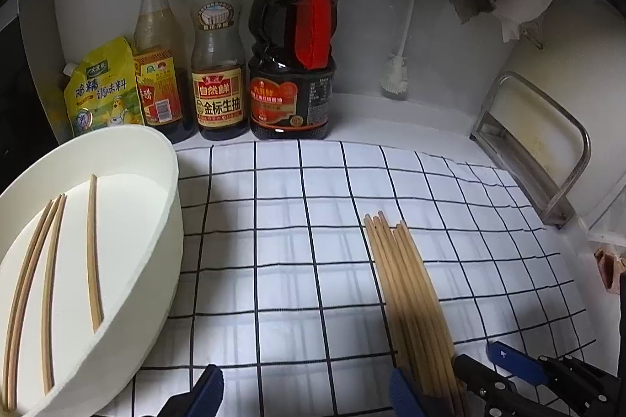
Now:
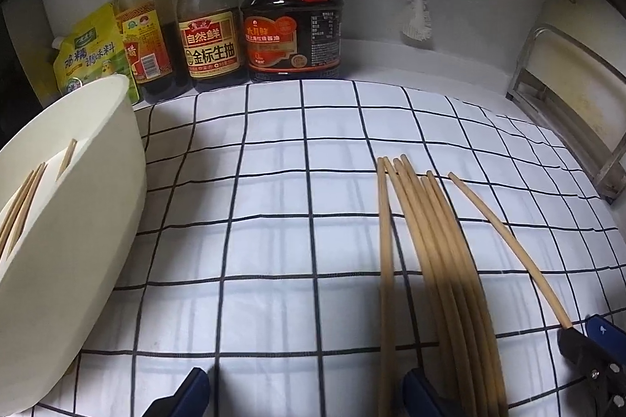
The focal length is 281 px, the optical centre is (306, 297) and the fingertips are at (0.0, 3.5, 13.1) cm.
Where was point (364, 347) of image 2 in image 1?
[358, 355]
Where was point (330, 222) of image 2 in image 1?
[328, 269]
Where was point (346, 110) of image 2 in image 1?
[335, 171]
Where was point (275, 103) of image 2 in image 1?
[278, 162]
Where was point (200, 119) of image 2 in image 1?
[215, 172]
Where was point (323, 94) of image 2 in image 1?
[317, 155]
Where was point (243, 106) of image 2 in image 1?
[252, 163]
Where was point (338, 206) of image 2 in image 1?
[333, 256]
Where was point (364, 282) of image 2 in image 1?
[355, 312]
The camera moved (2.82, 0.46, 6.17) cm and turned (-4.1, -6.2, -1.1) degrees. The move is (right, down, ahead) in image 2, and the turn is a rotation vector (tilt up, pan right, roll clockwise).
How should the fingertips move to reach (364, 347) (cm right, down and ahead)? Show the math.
Match in image 1: (358, 355)
Lens distortion: small
With the camera's turn undone = (358, 355) rotated by (4.1, 6.2, 1.1) degrees = (388, 337)
Parallax in x = 388 - 364 = 24 px
Pixels from centre = 388 - 306 = 82 px
Depth = (focal length * move right - pixels from centre * move ahead) / parallax = (281 * 2.82 - 82 * 6.17) / 24 = (792.42 - 505.94) / 24 = 286.48 / 24 = 11.9 cm
Right of the camera = (x - centre x) * depth / focal length = (364 - 306) * 11.9 / 281 = 2.5 cm
Down from the camera = (y - centre y) * depth / focal length = (347 - 297) * 11.9 / 281 = 2.1 cm
From the fingertips = (right, down, depth) - fingertips = (2.5, 2.1, 11.9) - (0.0, 3.5, 13.1) = (2.5, -1.4, -1.2) cm
Between the fingers? maybe
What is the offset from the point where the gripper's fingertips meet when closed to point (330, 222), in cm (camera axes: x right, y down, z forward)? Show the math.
Match in image 1: (328, 269)
Lens distortion: small
With the camera's turn undone = (328, 269) rotated by (4.1, 6.2, 1.1) degrees = (360, 249)
Parallax in x = 360 - 330 = 30 px
Pixels from centre = 360 - 306 = 54 px
Depth = (focal length * move right - pixels from centre * move ahead) / parallax = (281 * 2.82 - 54 * 6.17) / 30 = (792.42 - 333.18) / 30 = 459.24 / 30 = 15.3 cm
Right of the camera = (x - centre x) * depth / focal length = (330 - 306) * 15.3 / 281 = 1.3 cm
Down from the camera = (y - centre y) * depth / focal length = (222 - 297) * 15.3 / 281 = -4.1 cm
From the fingertips = (right, down, depth) - fingertips = (1.3, -4.1, 15.3) - (0.0, 3.5, 13.1) = (1.3, -7.6, 2.2) cm
Between the fingers? no
